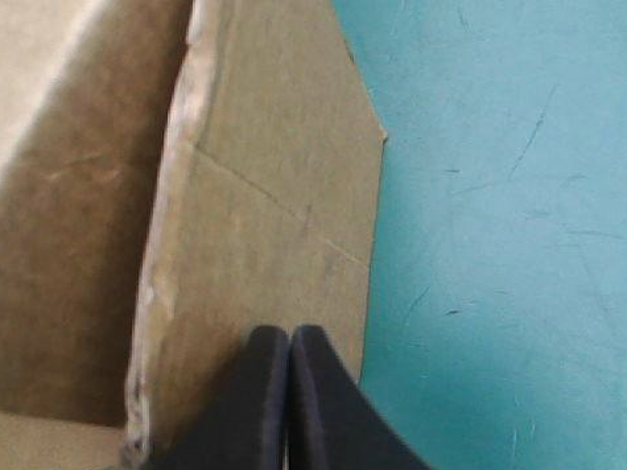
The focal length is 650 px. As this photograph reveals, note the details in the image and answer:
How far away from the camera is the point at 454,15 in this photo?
27.1cm

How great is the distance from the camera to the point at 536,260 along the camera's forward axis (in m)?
0.25

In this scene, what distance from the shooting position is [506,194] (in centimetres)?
25.5

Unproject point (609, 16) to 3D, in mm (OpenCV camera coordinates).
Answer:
(114, -85, 257)

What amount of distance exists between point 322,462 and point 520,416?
18.3cm

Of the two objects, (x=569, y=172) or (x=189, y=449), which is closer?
(x=189, y=449)

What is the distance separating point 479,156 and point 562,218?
0.125ft

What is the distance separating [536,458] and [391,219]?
0.10 m

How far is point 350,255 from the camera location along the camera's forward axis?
222mm

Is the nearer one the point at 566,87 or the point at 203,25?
the point at 203,25

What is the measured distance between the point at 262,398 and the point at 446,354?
0.17 metres

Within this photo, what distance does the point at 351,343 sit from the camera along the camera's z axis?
23.4 centimetres

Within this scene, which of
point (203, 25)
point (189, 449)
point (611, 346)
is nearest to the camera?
point (189, 449)

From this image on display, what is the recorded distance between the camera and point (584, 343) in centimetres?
24.1

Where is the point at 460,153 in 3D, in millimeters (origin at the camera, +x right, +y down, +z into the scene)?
(58, -32, 261)

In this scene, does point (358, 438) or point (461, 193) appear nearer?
point (358, 438)

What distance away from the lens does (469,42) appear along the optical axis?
26.7cm

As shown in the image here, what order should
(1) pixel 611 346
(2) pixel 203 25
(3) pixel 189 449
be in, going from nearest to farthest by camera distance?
(3) pixel 189 449
(2) pixel 203 25
(1) pixel 611 346

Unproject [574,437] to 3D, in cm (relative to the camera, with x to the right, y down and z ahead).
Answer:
(9.0, 7.0, 23.6)

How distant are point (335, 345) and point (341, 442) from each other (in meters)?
0.13

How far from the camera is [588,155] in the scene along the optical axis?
9.87 inches

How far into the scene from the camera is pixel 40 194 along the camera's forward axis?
89 millimetres

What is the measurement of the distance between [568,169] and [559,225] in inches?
0.85
